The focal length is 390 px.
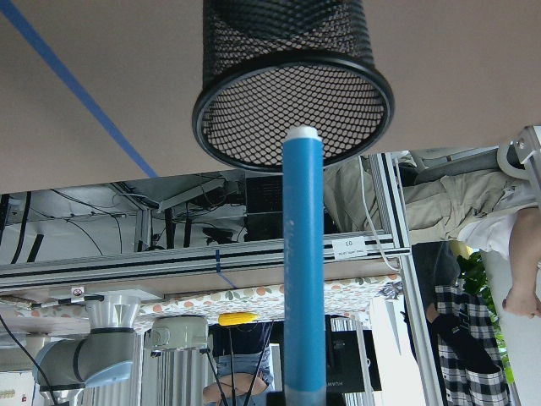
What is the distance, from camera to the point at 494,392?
1673 mm

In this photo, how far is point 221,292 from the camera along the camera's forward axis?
4.034 feet

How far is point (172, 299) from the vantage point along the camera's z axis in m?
1.239

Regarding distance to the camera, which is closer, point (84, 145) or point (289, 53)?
point (289, 53)

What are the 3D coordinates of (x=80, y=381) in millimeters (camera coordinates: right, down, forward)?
(-522, 493, 1068)

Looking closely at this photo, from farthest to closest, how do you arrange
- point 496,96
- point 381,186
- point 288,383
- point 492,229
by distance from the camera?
point 492,229 > point 381,186 > point 496,96 > point 288,383

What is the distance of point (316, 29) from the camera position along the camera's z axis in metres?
0.154

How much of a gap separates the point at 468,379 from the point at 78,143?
195.9 centimetres

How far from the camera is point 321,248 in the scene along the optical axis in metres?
0.131

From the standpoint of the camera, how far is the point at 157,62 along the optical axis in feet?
0.883

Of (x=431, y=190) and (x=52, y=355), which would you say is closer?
(x=52, y=355)

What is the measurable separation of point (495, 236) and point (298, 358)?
1559mm

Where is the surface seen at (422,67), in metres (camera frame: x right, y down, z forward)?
(0.113, -0.100, 0.291)

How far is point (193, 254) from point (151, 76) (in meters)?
0.792

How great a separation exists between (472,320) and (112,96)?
204.4 cm

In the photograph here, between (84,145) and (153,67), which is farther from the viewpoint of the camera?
(84,145)

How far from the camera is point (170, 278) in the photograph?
1033mm

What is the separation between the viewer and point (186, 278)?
1048mm

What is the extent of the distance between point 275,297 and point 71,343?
2.019 feet

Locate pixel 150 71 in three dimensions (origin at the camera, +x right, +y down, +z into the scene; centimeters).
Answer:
(-8.5, -9.2, 27.6)

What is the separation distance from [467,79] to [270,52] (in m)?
0.226

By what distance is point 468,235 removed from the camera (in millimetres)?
1520

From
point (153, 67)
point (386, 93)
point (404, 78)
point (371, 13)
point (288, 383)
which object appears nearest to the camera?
point (288, 383)
